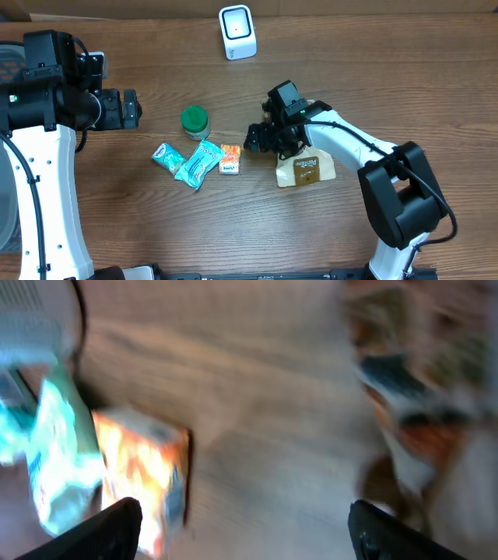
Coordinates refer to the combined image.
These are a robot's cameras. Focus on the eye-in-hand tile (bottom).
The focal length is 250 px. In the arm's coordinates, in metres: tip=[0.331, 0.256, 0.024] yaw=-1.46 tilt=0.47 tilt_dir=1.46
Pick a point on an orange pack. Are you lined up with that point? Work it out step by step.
Orange pack: pixel (140, 474)
Spot straight below the gripper: (274, 475)
Offset right in the picture ≈ -0.061 m
Offset up in the picture ≈ -0.002 m
Picture right, in the arm's axes = (cos(yaw), sin(yaw)) = (cos(-1.46), sin(-1.46)) = (0.111, -0.994)
Picture up, in the arm's axes = (-sin(yaw), cos(yaw)) = (0.994, 0.111)
Move = offset right × picture right + offset up × picture up = -0.061 × (0.111, -0.994) + (-0.002) × (0.994, 0.111) = (-0.009, 0.060) m
New position = tip + move = (0.331, 0.256) + (-0.009, 0.060) = (0.322, 0.316) m
Length of the move = √((-0.009)² + 0.060²) = 0.061 m
Lined up (within 0.02 m)? 0.061 ≥ 0.02, so no
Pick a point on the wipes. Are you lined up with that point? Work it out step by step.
Wipes: pixel (50, 448)
Spot straight below the gripper: (274, 475)
Offset right in the picture ≈ -0.139 m
Offset up in the picture ≈ -0.006 m, after correcting for the viewing angle (in raw pixels, the point is above the landing spot)
Picture right, in the arm's axes = (cos(yaw), sin(yaw)) = (cos(-1.46), sin(-1.46)) = (0.111, -0.994)
Picture up, in the arm's axes = (-sin(yaw), cos(yaw)) = (0.994, 0.111)
Move = offset right × picture right + offset up × picture up = -0.139 × (0.111, -0.994) + (-0.006) × (0.994, 0.111) = (-0.021, 0.138) m
New position = tip + move = (0.331, 0.256) + (-0.021, 0.138) = (0.310, 0.394) m
Length of the move = √((-0.021)² + 0.138²) = 0.140 m
Lined up (within 0.02 m)? 0.140 ≥ 0.02, so no
